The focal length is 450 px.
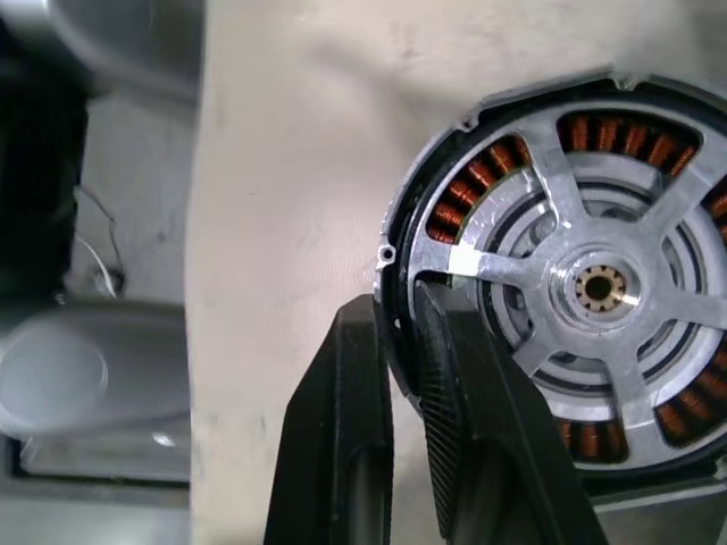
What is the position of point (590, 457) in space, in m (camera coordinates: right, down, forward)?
(0.050, 0.040, 0.095)

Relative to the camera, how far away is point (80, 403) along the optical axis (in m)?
0.268

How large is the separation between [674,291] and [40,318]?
12.25 inches

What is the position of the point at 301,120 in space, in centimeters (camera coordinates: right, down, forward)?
(-2.0, -5.3, 15.6)

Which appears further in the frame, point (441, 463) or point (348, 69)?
point (348, 69)

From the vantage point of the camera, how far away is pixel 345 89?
0.514 ft

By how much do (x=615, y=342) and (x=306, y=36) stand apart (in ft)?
0.451

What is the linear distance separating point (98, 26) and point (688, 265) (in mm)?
306

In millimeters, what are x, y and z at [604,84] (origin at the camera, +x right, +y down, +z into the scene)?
(55, -42, 98)

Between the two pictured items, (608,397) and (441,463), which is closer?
(441,463)

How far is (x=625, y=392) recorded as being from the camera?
93 millimetres

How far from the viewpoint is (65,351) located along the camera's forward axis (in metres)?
0.266

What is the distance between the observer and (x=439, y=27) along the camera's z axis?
0.154m

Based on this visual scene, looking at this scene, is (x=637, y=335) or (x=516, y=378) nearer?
(x=516, y=378)

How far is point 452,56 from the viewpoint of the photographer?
0.153 metres

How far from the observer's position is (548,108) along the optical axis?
0.318 ft

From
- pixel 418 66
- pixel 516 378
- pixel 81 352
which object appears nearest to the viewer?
pixel 516 378

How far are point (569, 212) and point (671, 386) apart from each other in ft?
0.143

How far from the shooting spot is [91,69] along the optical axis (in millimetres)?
274

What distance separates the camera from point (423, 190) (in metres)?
0.108

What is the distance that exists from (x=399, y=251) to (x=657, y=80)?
2.62 inches

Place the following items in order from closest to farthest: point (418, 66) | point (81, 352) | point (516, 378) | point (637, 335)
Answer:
1. point (516, 378)
2. point (637, 335)
3. point (418, 66)
4. point (81, 352)
